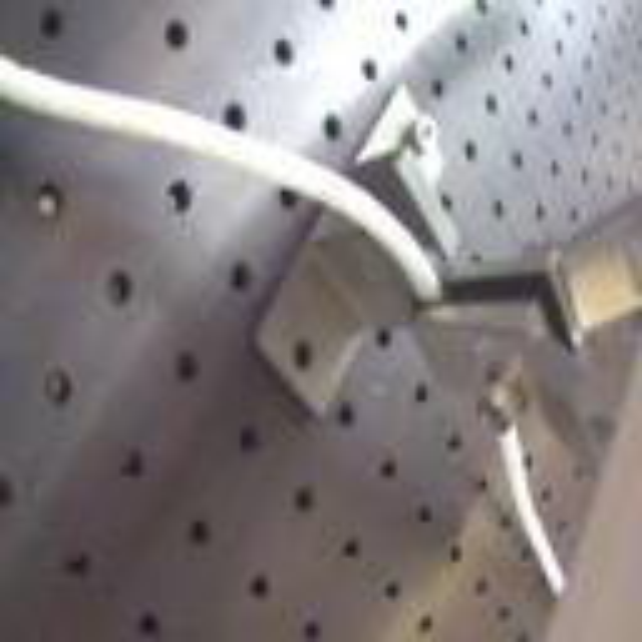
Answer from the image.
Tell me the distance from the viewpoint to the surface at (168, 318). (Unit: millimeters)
134
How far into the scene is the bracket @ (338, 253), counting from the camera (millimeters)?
148
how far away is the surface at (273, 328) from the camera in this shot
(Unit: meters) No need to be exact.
0.15
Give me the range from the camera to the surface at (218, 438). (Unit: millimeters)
142
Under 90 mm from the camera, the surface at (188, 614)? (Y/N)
N
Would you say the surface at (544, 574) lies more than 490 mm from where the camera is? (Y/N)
N
